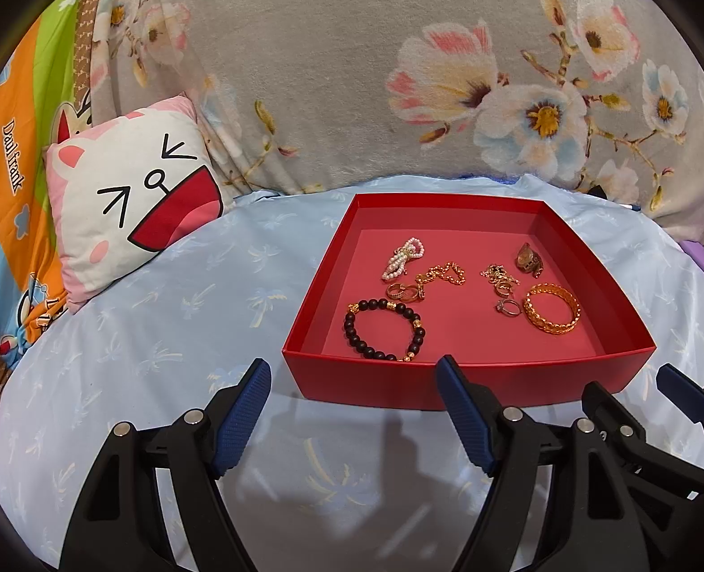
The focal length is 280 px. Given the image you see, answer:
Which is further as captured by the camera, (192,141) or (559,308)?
(192,141)

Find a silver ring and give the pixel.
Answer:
(508,307)

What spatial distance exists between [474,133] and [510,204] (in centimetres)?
17.1

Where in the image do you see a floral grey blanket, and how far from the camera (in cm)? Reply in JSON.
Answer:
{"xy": [396, 84], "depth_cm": 33.5}

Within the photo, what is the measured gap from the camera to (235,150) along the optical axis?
462 millimetres

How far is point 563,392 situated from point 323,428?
148 millimetres

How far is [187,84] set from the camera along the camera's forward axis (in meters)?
0.387

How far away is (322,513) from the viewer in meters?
0.102

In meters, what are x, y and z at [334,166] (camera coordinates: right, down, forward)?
(-0.031, -0.214, 0.460)

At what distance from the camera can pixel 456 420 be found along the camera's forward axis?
86mm

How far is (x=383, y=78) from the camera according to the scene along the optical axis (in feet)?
1.083

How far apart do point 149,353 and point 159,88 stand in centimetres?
58.9

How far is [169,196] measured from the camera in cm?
35.5

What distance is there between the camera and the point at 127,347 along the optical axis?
0.208 m

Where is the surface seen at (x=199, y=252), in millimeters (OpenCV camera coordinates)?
(-221, -49, 355)

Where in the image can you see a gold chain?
(441,275)

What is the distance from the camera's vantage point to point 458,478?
4.34 inches

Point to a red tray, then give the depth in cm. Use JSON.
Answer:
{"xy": [369, 380], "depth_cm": 13.6}

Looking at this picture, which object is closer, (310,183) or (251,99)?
(251,99)

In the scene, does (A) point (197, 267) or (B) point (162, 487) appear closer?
(B) point (162, 487)

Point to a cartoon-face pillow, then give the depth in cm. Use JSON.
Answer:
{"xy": [127, 201], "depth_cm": 30.4}

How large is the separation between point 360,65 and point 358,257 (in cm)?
30.4

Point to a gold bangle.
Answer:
[552,309]
